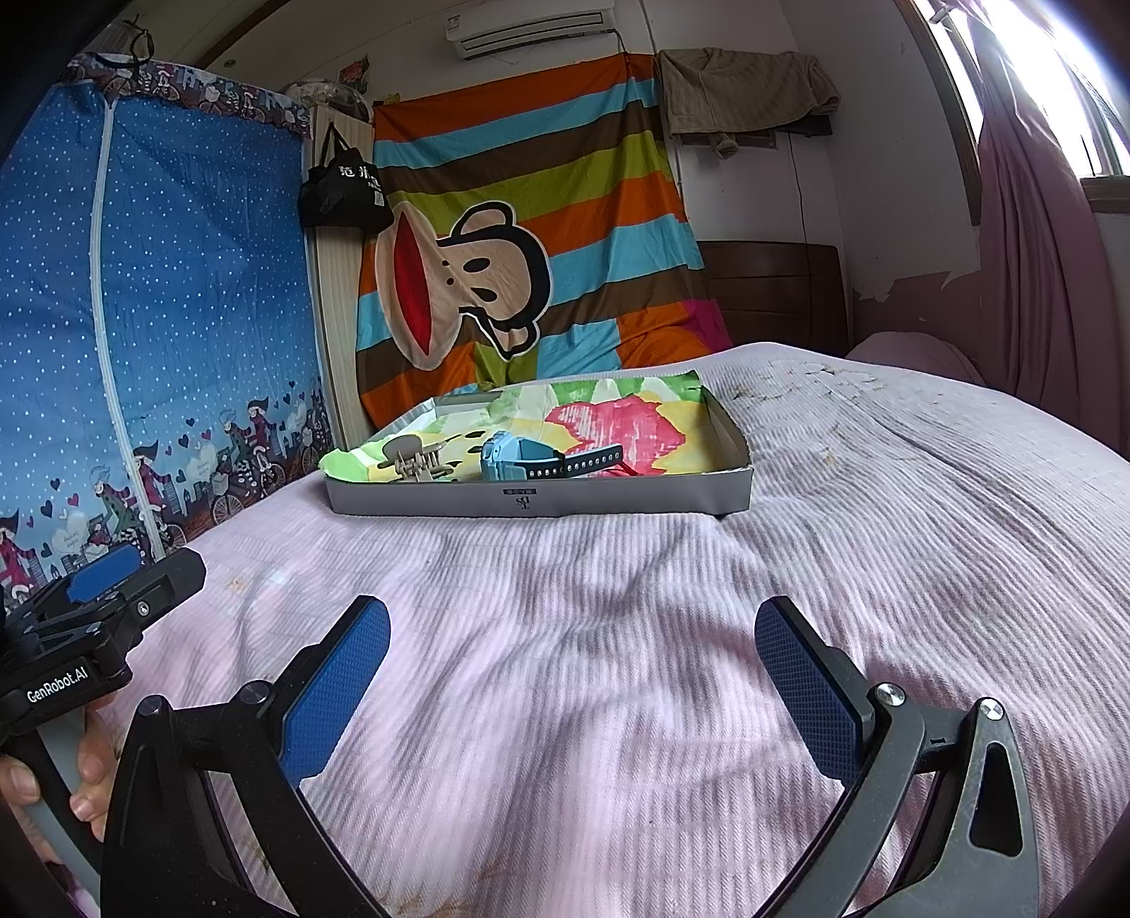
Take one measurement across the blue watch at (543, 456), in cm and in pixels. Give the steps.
Real size ≈ 11.1 cm
Edge pixels: (480, 456), (622, 456)
Size in the image = 622 - 480 = 142 px
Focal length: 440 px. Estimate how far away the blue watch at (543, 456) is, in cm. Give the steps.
Distance from the camera = focal length × real size / size in the image = 440 × 11.1 / 142 = 34.4 cm
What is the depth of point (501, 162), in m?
1.411
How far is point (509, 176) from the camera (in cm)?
143.3
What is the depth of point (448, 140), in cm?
135.9
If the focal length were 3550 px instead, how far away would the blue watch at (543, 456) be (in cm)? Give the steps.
Distance from the camera = focal length × real size / size in the image = 3550 × 11.1 / 142 = 277.5 cm
